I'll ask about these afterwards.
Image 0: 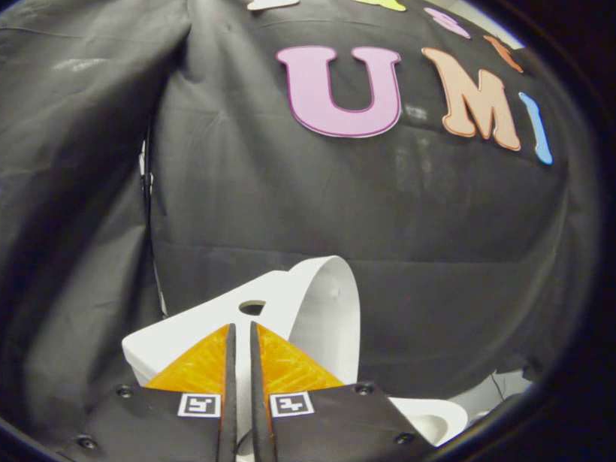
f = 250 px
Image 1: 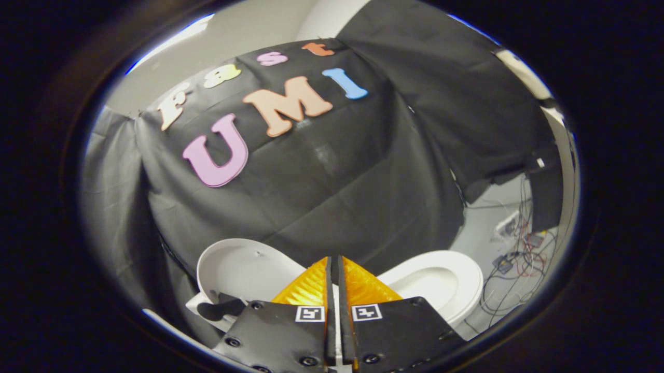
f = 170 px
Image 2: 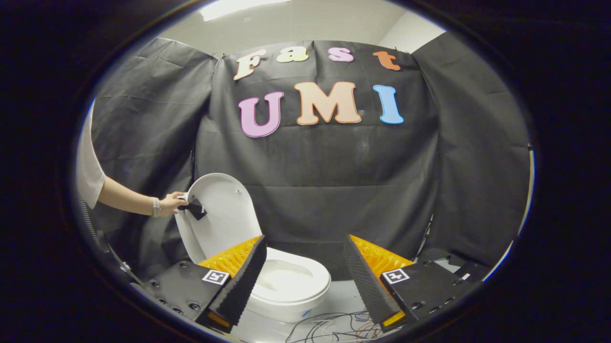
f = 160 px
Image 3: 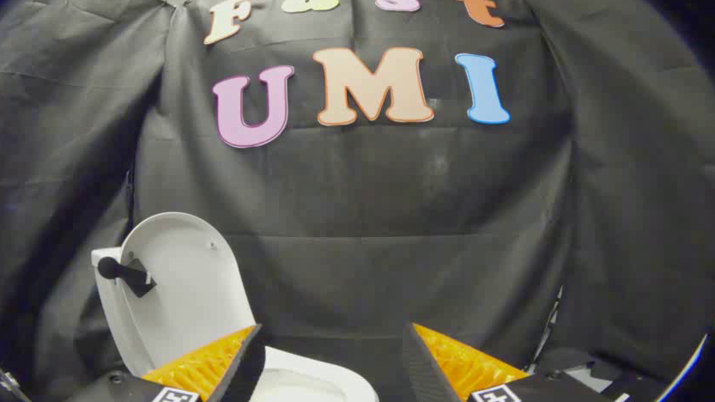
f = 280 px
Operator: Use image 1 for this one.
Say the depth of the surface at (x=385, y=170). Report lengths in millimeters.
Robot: About 778 mm from the camera.
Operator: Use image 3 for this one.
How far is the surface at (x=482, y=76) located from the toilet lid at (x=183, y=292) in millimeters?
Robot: Around 1068 mm, point to point.
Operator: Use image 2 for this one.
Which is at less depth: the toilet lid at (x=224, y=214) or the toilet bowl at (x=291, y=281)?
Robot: The toilet bowl, it seems.
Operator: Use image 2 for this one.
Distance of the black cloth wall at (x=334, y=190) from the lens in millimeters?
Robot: Somewhere near 812 mm.
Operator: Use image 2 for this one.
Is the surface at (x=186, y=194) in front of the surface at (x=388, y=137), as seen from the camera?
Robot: yep
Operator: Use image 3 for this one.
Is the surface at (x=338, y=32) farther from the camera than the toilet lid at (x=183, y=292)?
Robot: yep
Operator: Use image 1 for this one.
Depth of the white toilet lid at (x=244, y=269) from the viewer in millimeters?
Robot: It's roughly 332 mm from the lens.
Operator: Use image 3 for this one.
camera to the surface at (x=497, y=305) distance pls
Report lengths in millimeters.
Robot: Around 763 mm.
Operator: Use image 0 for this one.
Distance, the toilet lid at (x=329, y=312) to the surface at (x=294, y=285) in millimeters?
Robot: ~222 mm
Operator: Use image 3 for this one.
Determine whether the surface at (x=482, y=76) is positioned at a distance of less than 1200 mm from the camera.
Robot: yep
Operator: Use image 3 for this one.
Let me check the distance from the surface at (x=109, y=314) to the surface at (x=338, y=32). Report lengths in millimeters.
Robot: Around 1065 mm.
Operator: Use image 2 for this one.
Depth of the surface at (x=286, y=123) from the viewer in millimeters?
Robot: 796 mm, roughly.
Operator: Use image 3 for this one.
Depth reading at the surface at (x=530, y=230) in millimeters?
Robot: 775 mm or so.
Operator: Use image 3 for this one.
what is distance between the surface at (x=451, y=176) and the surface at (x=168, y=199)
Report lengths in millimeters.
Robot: The distance is about 927 mm.
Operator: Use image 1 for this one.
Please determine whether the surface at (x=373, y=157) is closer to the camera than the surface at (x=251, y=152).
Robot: nope
